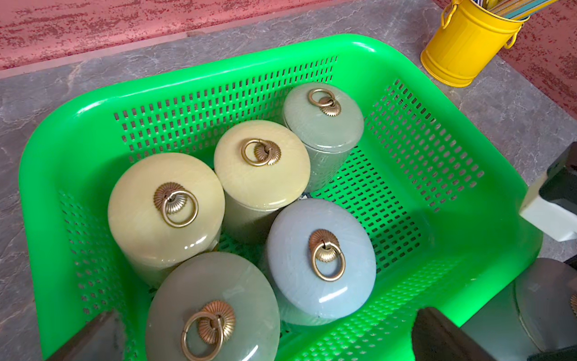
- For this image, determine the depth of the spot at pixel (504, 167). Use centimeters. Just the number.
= 29.6
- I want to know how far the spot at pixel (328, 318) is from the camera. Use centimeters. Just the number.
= 21.3
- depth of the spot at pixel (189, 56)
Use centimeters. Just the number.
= 41.1
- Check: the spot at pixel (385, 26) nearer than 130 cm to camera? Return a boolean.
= True
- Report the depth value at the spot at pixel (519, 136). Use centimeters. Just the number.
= 48.3
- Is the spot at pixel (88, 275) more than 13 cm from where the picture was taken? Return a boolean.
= True
